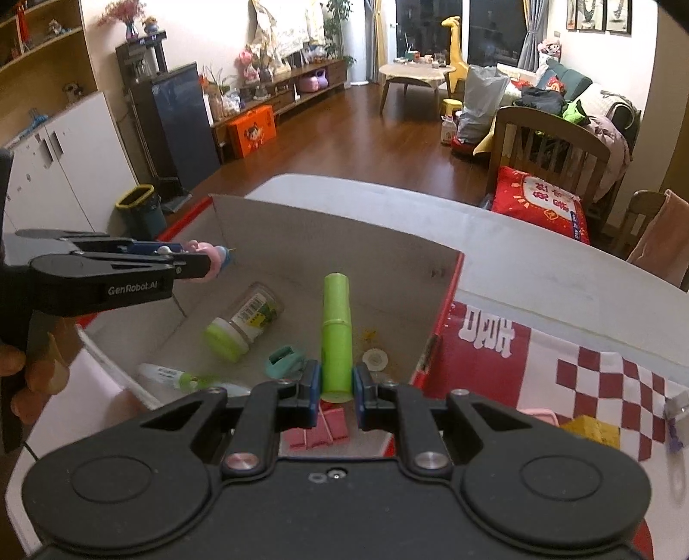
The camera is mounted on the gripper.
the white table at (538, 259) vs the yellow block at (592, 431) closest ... The yellow block.
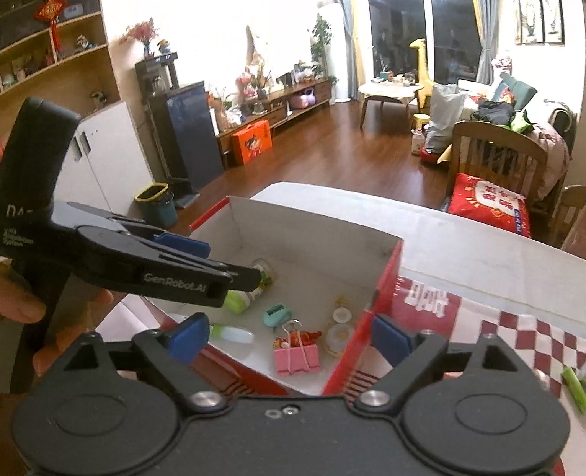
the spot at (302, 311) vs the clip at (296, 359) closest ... The clip at (296, 359).
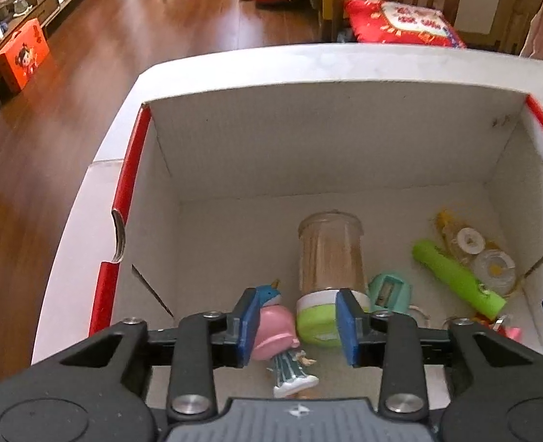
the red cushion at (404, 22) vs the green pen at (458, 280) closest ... The green pen.
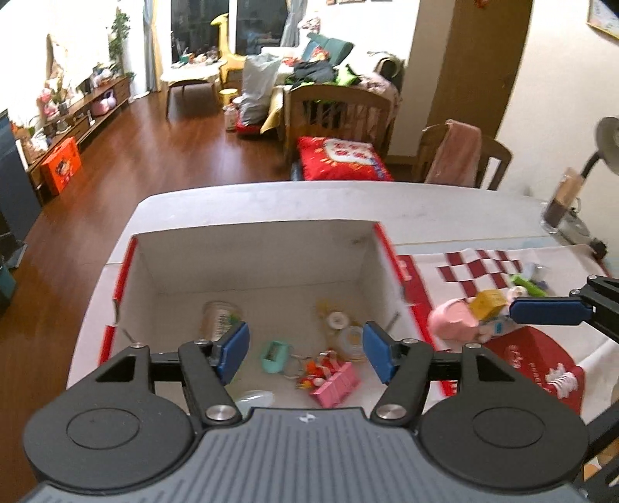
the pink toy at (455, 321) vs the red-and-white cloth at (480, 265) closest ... The pink toy.
